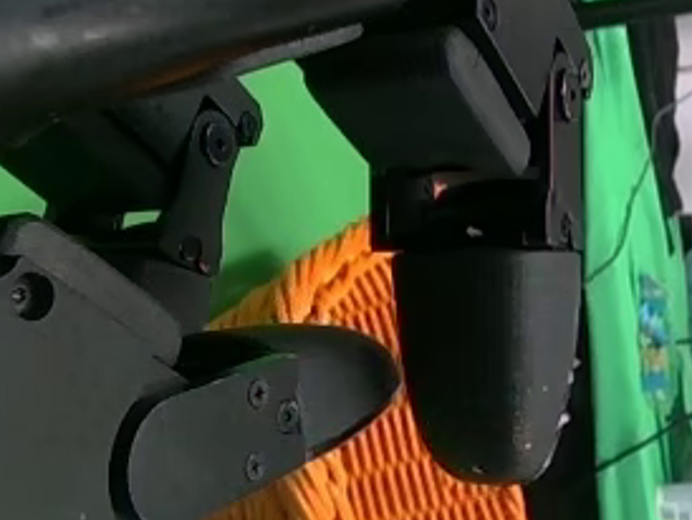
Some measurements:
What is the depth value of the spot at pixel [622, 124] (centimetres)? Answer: 89.7 cm, roughly.
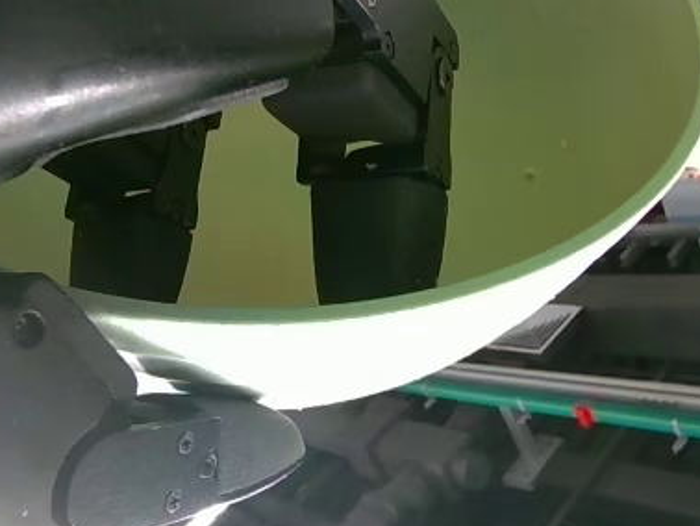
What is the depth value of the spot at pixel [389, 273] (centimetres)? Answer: 12.7 cm, roughly.
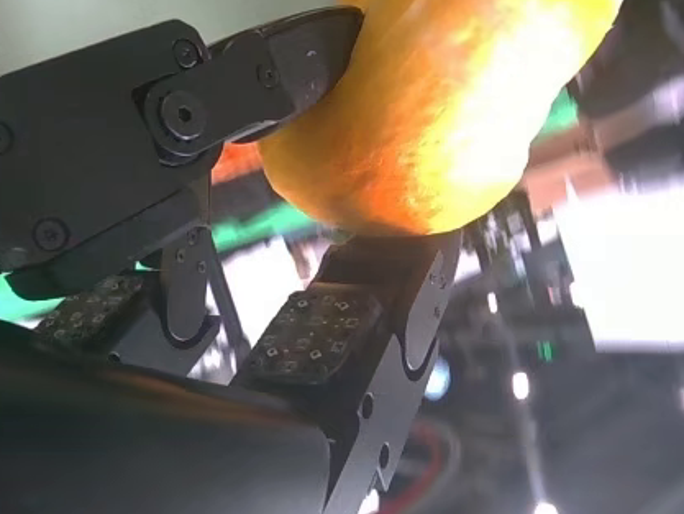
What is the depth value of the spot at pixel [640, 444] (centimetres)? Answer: 405.6 cm, roughly.
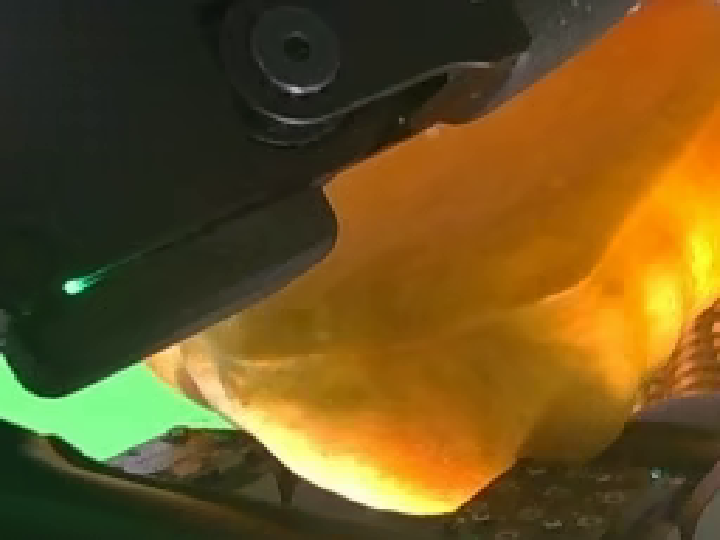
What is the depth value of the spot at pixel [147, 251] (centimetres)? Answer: 7.8 cm, roughly.
